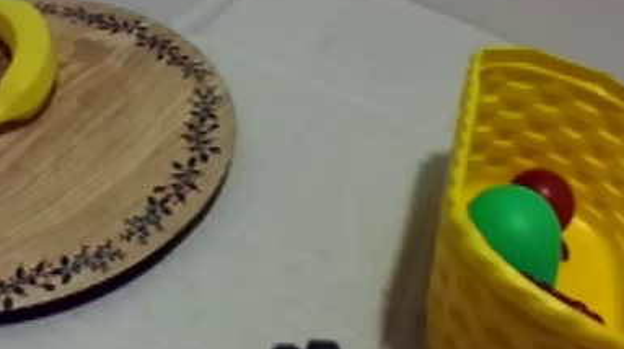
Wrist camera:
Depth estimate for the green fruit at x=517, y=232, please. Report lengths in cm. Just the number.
33.0
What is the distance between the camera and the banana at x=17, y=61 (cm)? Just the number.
38.0
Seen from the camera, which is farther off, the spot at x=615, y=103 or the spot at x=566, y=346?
spot at x=615, y=103
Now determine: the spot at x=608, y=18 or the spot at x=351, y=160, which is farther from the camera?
spot at x=608, y=18
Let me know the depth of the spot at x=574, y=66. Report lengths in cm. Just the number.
38.0
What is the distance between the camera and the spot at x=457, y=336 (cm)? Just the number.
27.8
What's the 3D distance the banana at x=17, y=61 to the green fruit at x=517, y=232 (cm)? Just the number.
32.6
